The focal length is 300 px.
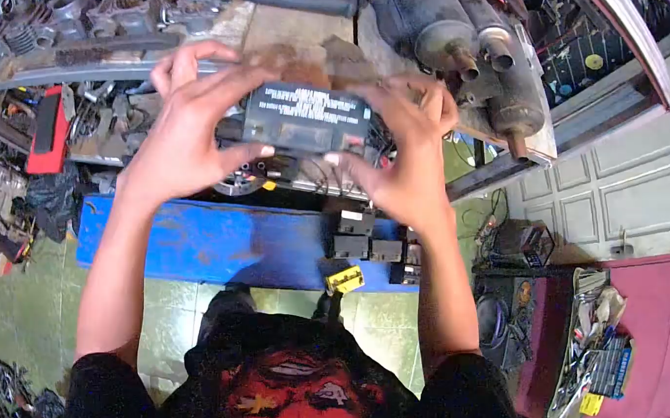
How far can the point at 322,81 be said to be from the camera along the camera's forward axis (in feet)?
1.396

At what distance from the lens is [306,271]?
0.960m

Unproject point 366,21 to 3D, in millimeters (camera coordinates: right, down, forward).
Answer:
(76, -352, 492)

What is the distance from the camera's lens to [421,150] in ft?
0.807

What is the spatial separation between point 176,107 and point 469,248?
1869 millimetres

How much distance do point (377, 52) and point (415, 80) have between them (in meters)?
0.249

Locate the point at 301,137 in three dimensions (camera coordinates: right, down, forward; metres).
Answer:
(-0.030, -0.066, 0.274)

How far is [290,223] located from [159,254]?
44.0 cm

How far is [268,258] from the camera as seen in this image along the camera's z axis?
93.6cm

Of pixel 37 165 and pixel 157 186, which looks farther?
pixel 37 165

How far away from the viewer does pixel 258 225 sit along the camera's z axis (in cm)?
96.3

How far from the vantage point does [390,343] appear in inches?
58.34

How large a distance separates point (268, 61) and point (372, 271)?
0.739m

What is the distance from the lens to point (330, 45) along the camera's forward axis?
1.466ft

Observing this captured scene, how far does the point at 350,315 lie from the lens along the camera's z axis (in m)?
1.509

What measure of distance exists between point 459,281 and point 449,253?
0.048 metres

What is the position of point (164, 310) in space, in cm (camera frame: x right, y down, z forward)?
(-79.6, 49.1, 121.8)

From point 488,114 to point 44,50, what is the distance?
2.708 feet

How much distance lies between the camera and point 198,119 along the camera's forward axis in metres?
0.207
